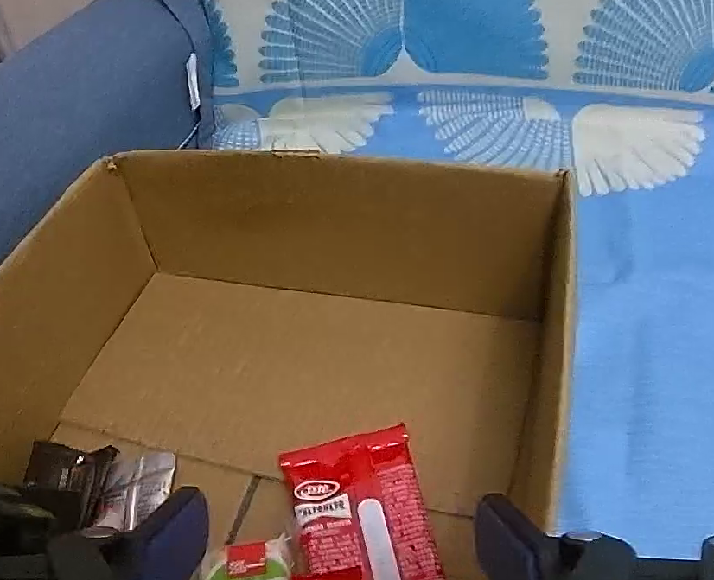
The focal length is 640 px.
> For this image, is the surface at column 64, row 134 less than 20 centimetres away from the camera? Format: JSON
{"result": false}
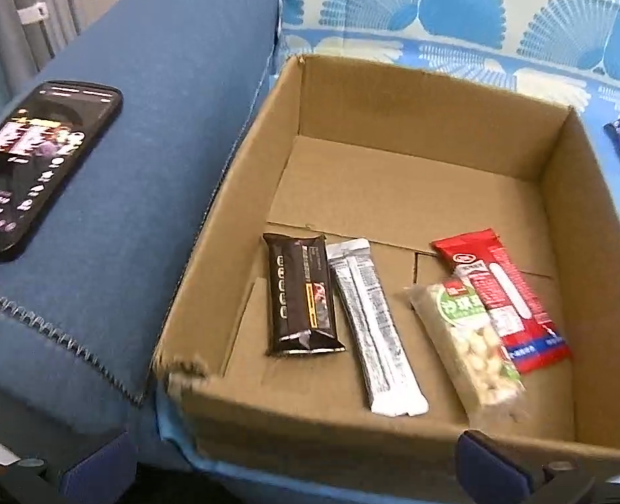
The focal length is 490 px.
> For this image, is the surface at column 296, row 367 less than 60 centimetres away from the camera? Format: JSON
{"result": true}
